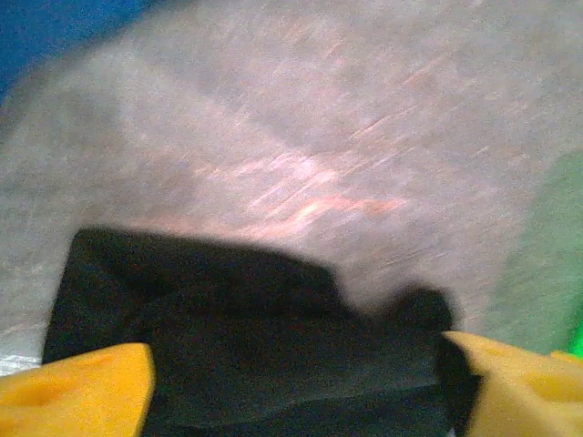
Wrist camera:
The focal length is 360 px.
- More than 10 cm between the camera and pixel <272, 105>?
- Yes.
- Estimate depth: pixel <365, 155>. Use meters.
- 0.234 m.
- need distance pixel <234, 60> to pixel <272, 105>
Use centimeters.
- 3.0 cm.
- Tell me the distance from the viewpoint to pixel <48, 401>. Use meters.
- 0.068 m.
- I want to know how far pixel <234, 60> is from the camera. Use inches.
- 7.1 in.
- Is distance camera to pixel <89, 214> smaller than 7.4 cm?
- No.
